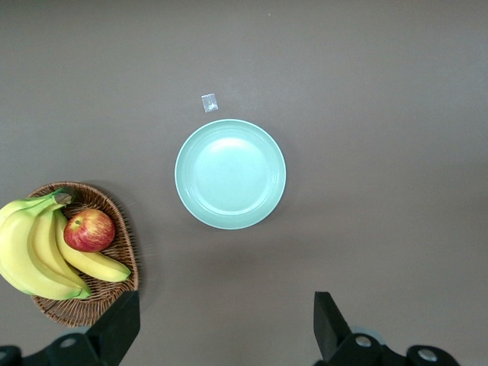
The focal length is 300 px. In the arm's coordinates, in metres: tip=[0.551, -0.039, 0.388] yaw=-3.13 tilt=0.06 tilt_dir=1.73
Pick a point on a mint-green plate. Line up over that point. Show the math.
Mint-green plate: pixel (229, 169)
Spot straight below the gripper: (239, 189)
Error right in the picture ≈ -0.017 m
Error up in the picture ≈ 0.038 m
Picture right, in the arm's axes = (cos(yaw), sin(yaw)) = (cos(-3.13), sin(-3.13)) = (-1.000, -0.012)
Picture up, in the arm's axes = (-sin(yaw), cos(yaw)) = (0.012, -1.000)
Move = error right × picture right + error up × picture up = -0.017 × (-1.000, -0.012) + 0.038 × (0.012, -1.000) = (0.017, -0.038) m
Target = tip + move = (0.551, -0.039) + (0.017, -0.038) = (0.568, -0.077) m
Length of the move = √(0.017² + (-0.038)²) = 0.042 m
Lined up already (within 0.02 m)? 0.042 ≥ 0.02, so no
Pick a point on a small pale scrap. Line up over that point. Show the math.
Small pale scrap: pixel (209, 99)
Spot straight below the gripper: (239, 189)
Error right in the picture ≈ -0.051 m
Error up in the picture ≈ 0.166 m
Picture right, in the arm's axes = (cos(yaw), sin(yaw)) = (cos(-3.13), sin(-3.13)) = (-1.000, -0.012)
Picture up, in the arm's axes = (-sin(yaw), cos(yaw)) = (0.012, -1.000)
Move = error right × picture right + error up × picture up = -0.051 × (-1.000, -0.012) + 0.166 × (0.012, -1.000) = (0.053, -0.165) m
Target = tip + move = (0.551, -0.039) + (0.053, -0.165) = (0.604, -0.204) m
Length of the move = √(0.053² + (-0.165)²) = 0.173 m
Lined up already (within 0.02 m)? 0.173 ≥ 0.02, so no
